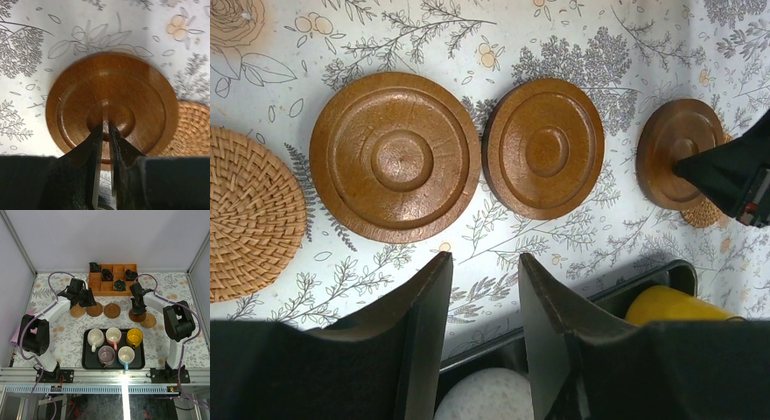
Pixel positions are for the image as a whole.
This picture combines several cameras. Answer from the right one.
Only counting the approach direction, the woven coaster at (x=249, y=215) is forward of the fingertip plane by four centimetres.
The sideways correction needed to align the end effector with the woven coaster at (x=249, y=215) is thirteen centimetres left.
